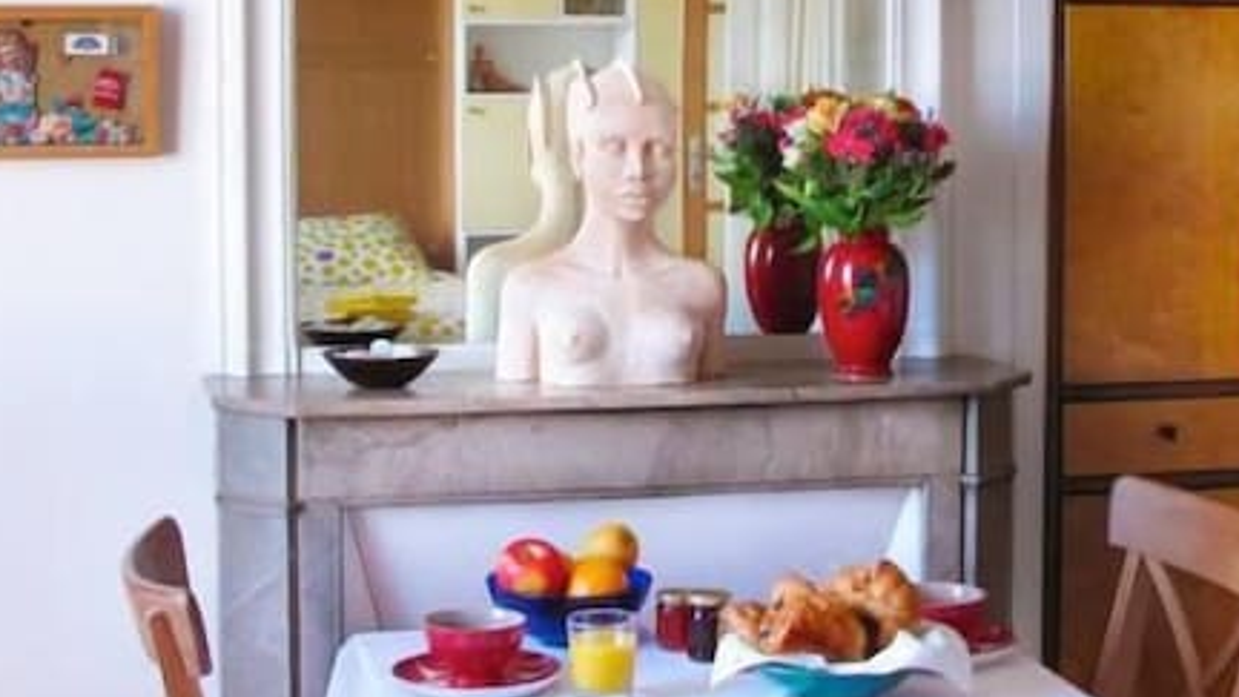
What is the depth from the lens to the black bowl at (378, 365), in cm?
281.6
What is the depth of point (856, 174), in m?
2.928
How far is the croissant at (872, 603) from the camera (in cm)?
239.6
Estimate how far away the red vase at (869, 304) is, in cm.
297.7
